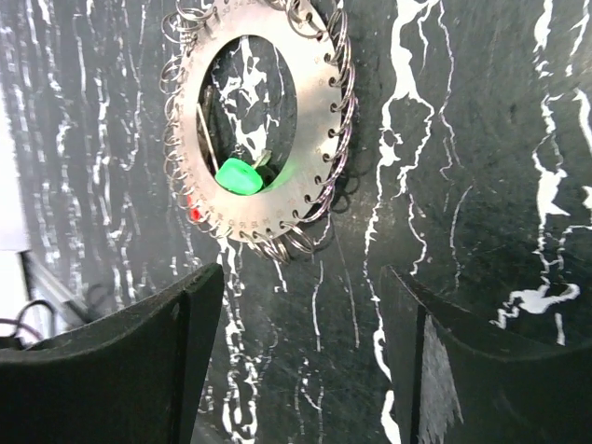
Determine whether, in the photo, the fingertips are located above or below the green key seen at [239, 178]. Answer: Below
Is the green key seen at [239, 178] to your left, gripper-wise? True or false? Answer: True
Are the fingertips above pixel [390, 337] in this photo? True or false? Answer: True
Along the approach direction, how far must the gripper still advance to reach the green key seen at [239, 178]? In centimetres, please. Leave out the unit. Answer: 7.7
